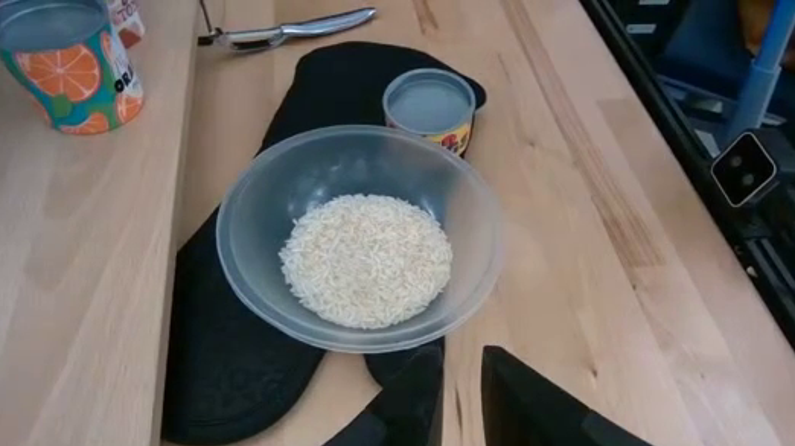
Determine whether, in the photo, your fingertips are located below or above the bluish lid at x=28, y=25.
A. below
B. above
A.
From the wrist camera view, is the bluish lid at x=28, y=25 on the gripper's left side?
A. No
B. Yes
B.
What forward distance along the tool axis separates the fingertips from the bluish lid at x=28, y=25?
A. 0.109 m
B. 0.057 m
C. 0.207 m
C.
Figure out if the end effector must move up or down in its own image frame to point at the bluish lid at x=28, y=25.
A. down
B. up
B.
